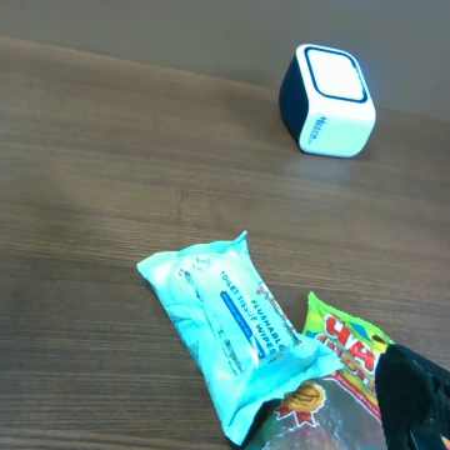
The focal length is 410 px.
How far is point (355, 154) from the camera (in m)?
0.511
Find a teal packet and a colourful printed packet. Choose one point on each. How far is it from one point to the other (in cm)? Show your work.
Teal packet: pixel (258, 358), depth ≈ 22.0 cm
Colourful printed packet: pixel (326, 416), depth ≈ 21.6 cm
Offset across the image ≈ 4.7 cm
Depth offset = 22.0 - 21.6 = 0.4 cm
Total distance = sqrt(offset across the image^2 + depth offset^2) = sqrt(4.7^2 + 0.4^2) = 4.7 cm
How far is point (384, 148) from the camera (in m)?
0.545
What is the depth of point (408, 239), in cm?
40.3
